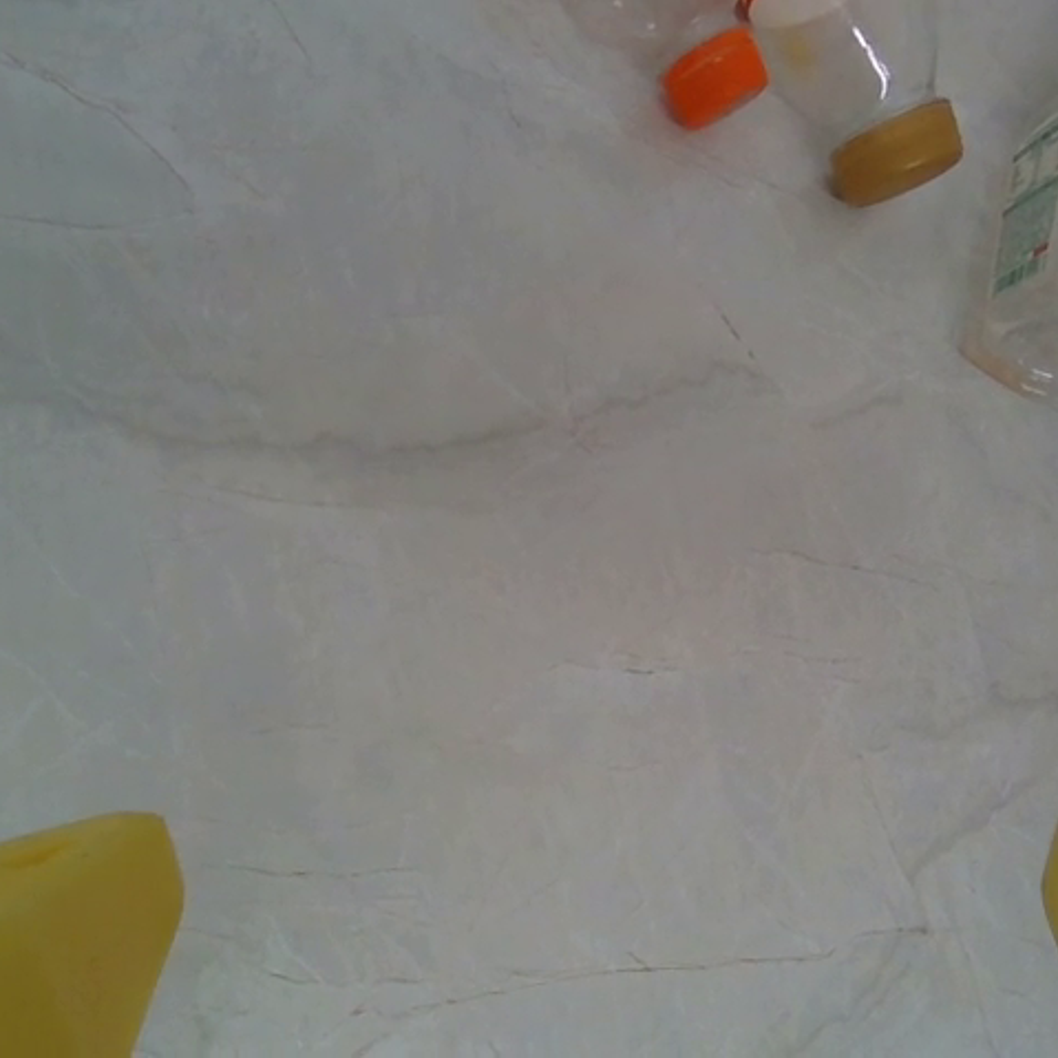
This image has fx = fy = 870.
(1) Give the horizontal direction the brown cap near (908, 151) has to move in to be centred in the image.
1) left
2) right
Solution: 1)
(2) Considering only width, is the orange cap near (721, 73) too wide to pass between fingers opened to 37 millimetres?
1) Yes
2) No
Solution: 2)
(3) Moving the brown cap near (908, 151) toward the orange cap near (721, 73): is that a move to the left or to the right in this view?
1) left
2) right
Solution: 1)
